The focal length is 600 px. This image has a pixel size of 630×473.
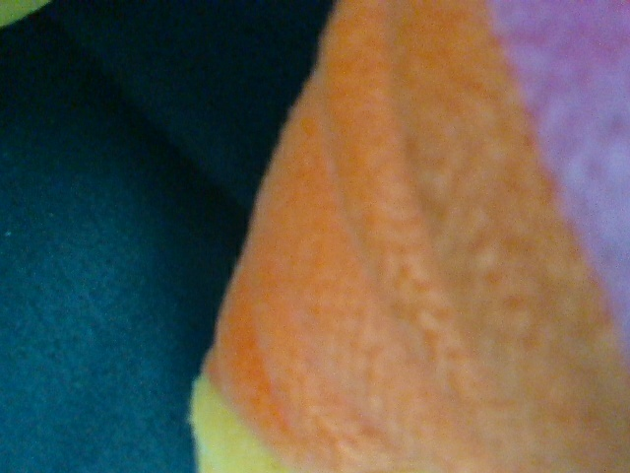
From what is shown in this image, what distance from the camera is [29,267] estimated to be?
5.32 inches

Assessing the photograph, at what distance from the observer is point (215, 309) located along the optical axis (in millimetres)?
134

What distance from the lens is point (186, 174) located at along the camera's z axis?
135 mm

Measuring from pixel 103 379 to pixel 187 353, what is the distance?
0.064 ft

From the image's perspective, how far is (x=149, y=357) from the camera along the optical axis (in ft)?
0.44

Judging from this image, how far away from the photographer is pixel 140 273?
0.14 metres

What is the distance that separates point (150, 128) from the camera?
0.14m

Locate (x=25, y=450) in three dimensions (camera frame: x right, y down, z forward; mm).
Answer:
(-65, 48, 135)

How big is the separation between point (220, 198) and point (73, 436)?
0.204ft

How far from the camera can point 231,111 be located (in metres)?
0.14

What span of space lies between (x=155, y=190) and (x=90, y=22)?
0.04m

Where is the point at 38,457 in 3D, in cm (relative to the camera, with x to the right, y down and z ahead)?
(-6.2, 4.9, 13.5)

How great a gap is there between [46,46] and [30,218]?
39 millimetres

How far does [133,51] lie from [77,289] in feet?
0.18

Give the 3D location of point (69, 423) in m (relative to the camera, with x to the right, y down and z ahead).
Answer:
(-0.055, 0.041, 0.135)

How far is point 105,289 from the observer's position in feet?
0.44

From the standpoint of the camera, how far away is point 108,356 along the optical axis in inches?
5.30
